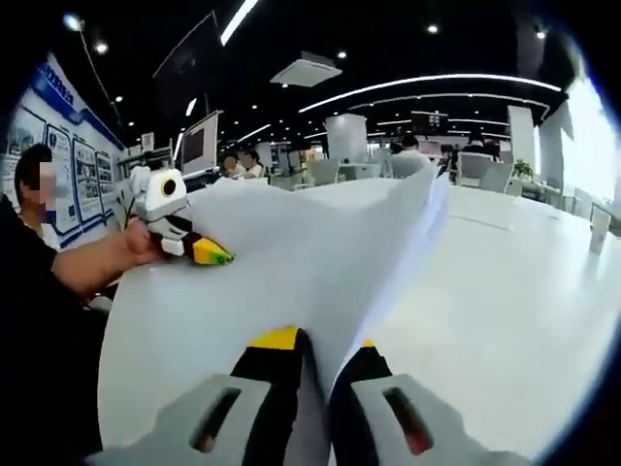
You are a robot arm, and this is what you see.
How far apart, point to point, are the spot at pixel (x=438, y=132) and the spot at pixel (x=182, y=196)? (Unit: metres) Tell me briefly.
Answer:
My estimate is 3.10 metres.
How far apart, point to point, are the spot at pixel (x=476, y=296) and the spot at pixel (x=431, y=94)? (Unit: metres) Tell me briefly.
Answer:
My estimate is 5.78 metres.
How far apart, point to point, are the spot at pixel (x=307, y=79) and the spot at pixel (x=425, y=114)? (Unit: metres) Tell me briefly.
Answer:
My estimate is 2.01 metres.
So how far away from us is the spot at pixel (x=425, y=114) in this picture? (Unit: metres) Tell me briefly.
Answer:
2.12 metres or so.
